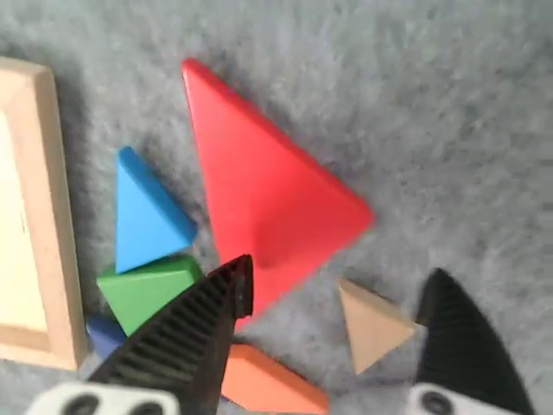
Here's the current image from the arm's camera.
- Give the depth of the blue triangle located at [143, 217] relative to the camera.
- 0.120 m
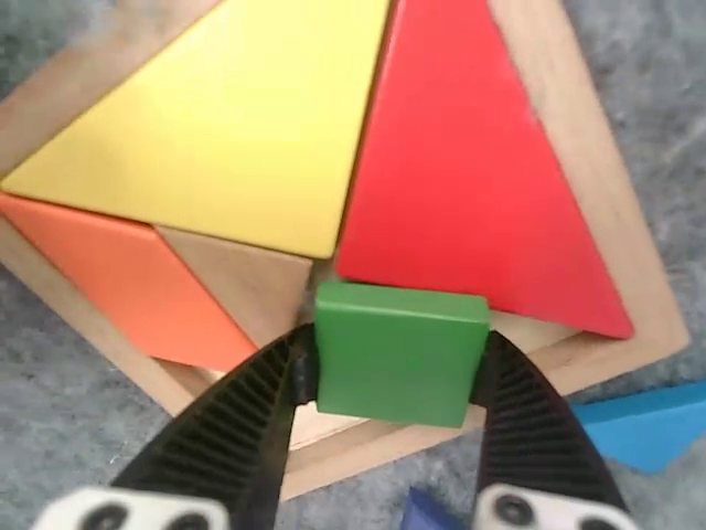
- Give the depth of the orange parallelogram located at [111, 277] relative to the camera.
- 0.117 m
